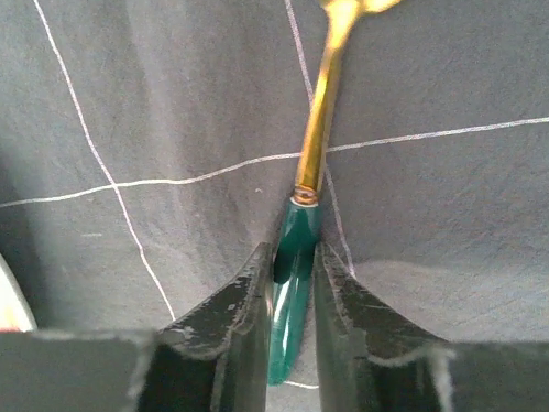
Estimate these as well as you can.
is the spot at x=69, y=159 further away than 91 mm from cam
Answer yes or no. yes
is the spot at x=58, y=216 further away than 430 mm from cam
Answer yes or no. no
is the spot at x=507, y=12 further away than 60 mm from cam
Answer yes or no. yes
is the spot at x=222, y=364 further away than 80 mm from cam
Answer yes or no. no
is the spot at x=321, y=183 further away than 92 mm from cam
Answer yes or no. yes
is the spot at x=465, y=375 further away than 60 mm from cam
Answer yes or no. no
